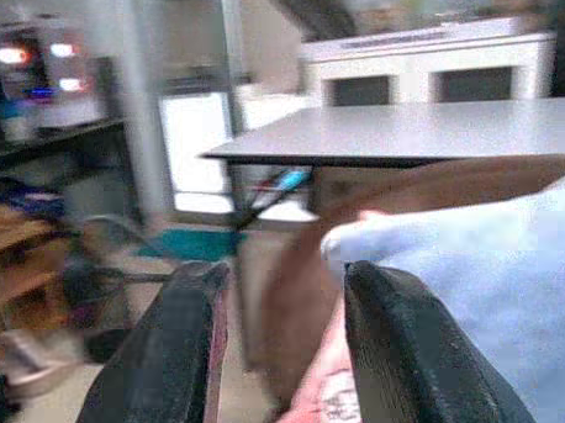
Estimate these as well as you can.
Next: point (437,385) or the pillow at (538,303), which is closer to the camera?
point (437,385)

Depth of point (420,397) from the viewer, in meters? Just the number.
0.064

Point (170,345) or point (534,85), farther from camera?
point (534,85)

Estimate how far from the lens point (194,385) is. Use meters. Just the number.
0.060

Guess how far point (284,402) is from the lens. Use meters. Just the number.
0.783

What's the depth to point (164,345), in meters? Just the number.
0.066

Length of the straight line joining the pillow at (538,303) and point (420,397), in meters? Just the number.
0.101

